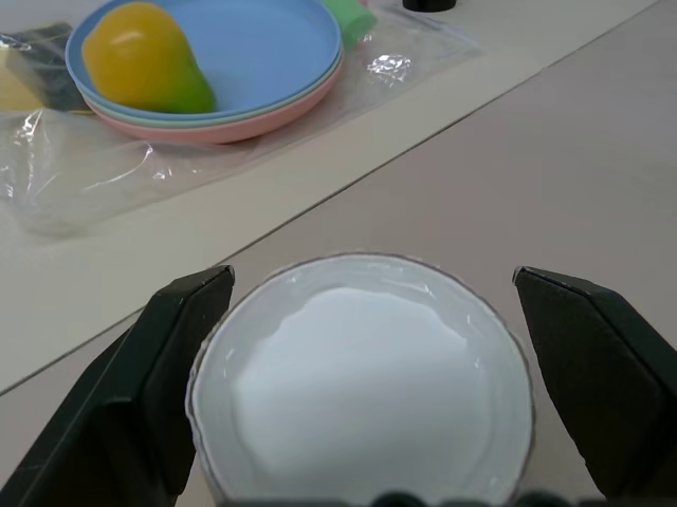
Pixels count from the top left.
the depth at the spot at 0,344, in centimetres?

19.0 centimetres

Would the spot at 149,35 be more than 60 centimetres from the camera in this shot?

no

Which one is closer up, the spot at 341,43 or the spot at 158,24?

the spot at 158,24

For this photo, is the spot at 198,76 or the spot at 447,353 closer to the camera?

the spot at 447,353

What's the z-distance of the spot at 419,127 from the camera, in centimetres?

29.2 centimetres

